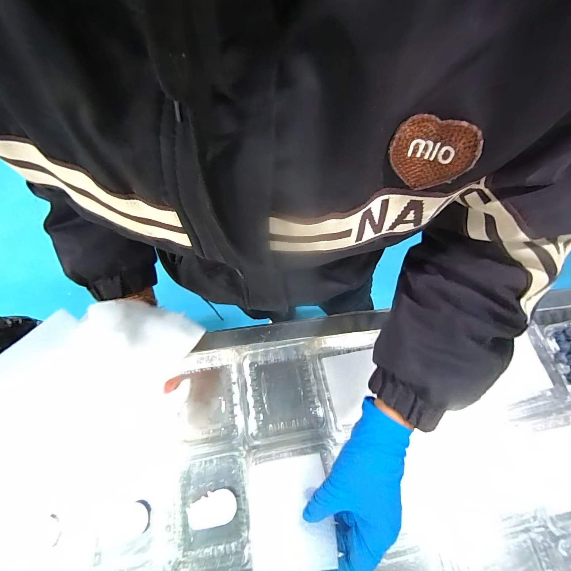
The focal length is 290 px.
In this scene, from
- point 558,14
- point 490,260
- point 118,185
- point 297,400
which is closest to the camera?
point 558,14

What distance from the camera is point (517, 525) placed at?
0.372 m

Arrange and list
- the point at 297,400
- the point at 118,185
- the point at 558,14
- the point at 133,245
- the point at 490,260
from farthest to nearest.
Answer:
the point at 297,400 → the point at 133,245 → the point at 490,260 → the point at 118,185 → the point at 558,14

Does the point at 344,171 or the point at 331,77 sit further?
the point at 344,171

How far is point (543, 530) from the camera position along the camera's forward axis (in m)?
0.363

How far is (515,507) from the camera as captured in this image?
14.81 inches

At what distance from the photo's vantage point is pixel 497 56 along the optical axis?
0.391 feet

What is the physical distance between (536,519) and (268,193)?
519 mm

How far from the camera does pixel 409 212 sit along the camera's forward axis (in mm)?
180

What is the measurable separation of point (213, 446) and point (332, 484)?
20.8 centimetres

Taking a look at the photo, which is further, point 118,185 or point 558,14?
point 118,185

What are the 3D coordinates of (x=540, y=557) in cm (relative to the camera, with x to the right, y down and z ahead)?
(31.8, 33.8, 36.3)

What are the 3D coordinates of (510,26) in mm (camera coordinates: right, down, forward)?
(86, -99, 111)

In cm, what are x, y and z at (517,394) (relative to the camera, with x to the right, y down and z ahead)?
(34.9, 16.4, 43.8)

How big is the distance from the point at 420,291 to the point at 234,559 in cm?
38.9

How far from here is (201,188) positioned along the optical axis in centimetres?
13.7

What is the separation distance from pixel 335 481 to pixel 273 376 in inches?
7.67

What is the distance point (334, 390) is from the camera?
420 millimetres

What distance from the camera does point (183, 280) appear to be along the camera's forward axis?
357 millimetres

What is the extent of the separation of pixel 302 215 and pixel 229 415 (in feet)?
1.180

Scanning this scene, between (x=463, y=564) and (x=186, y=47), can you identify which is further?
(x=463, y=564)

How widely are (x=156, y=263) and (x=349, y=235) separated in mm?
302

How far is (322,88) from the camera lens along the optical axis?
127 mm
